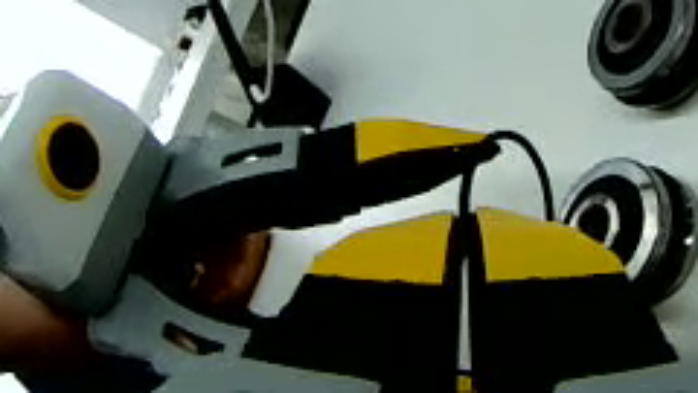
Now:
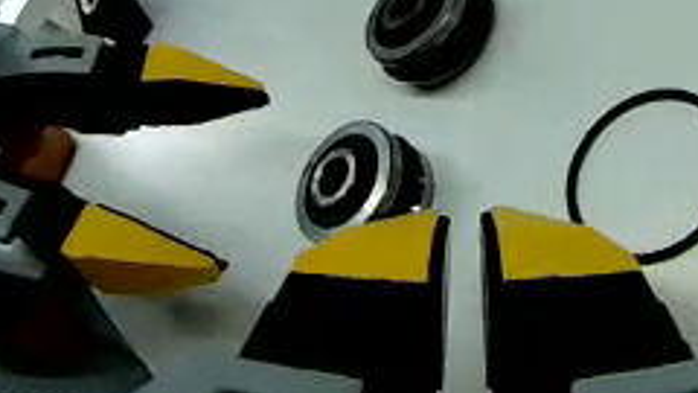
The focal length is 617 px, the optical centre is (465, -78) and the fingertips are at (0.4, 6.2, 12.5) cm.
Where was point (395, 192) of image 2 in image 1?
[668, 231]
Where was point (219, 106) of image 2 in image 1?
[444, 169]
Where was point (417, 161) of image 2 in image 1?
[680, 192]
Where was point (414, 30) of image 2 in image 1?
[647, 49]
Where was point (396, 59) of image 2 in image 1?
[634, 85]
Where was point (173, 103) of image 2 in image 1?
[392, 177]
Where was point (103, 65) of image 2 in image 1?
[307, 156]
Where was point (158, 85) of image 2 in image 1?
[376, 163]
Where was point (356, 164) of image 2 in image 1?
[617, 208]
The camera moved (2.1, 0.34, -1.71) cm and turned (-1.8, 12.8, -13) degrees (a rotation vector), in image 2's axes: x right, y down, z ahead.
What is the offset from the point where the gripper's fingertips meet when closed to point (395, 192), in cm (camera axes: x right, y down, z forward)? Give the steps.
In image 1: (668, 231)
Lens distortion: too large to triangulate
Depth by eye ≈ 15.6 cm
Right of the camera ≈ -1.9 cm
Down from the camera ≈ 7.3 cm
Offset = (right, down, depth) − fingertips = (-1.9, 7.3, 15.6) − (0.4, 6.2, 12.5) = (-2.3, 1.1, 3.1) cm
Between the fingers? no
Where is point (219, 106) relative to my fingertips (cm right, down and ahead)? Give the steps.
In image 1: (444, 169)
Lens distortion: too large to triangulate
Depth by eye ≈ 20.4 cm
Right of the camera ≈ -8.9 cm
Down from the camera ≈ 6.6 cm
Offset = (right, down, depth) − fingertips = (-8.9, 6.6, 20.4) − (0.4, 6.2, 12.5) = (-9.3, 0.4, 7.9) cm
Between the fingers? no
